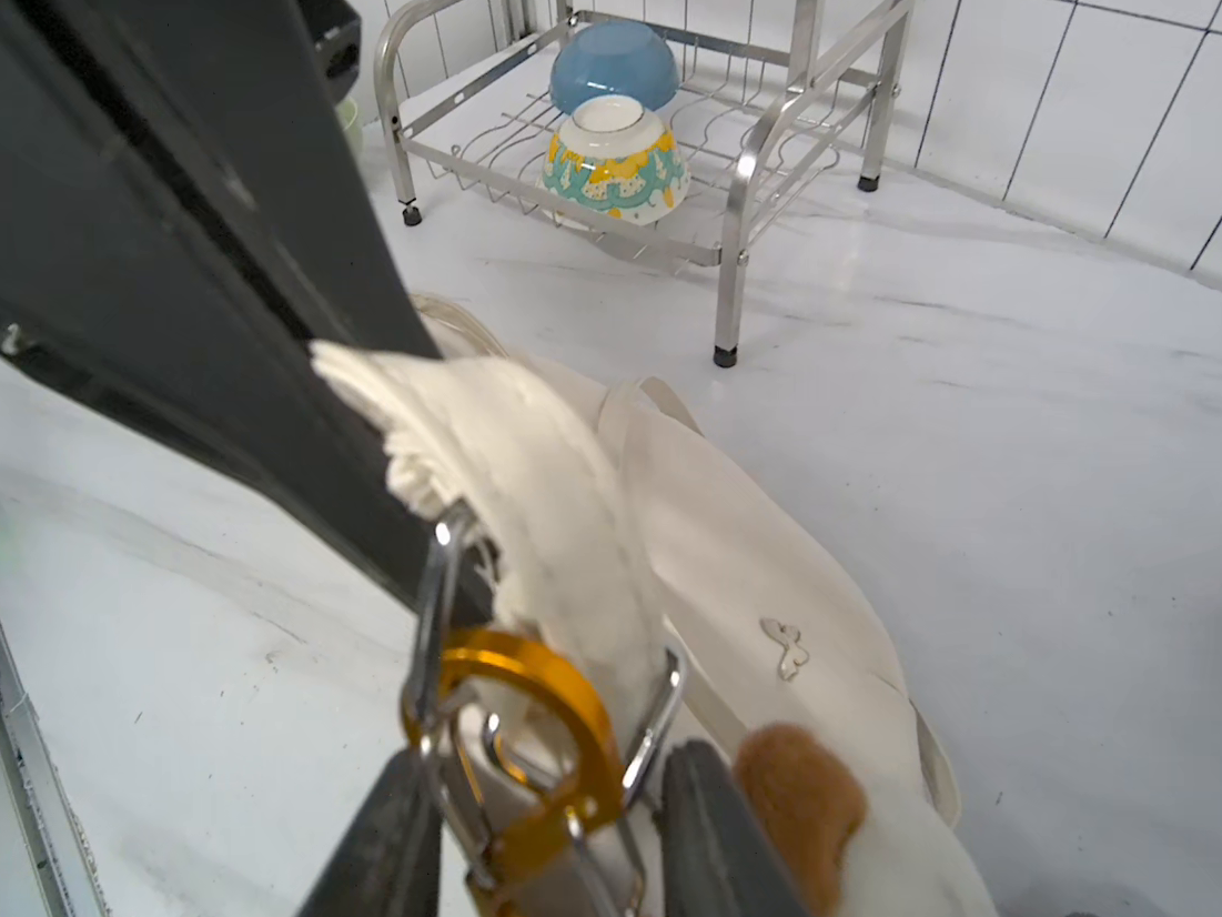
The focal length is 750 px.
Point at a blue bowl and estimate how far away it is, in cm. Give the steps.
Position in the image: (614, 58)
Edge pixels: (553, 68), (675, 63)
Size in the image = √((675 − 553)² + (68 − 63)²) = 122 px
Physical size ≈ 10.3 cm
Depth = focal length × physical size ÷ size in the image = 750 × 10.3 ÷ 122 = 63.3 cm
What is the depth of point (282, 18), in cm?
7.1
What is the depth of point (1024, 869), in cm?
30.5
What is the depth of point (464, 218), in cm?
65.8
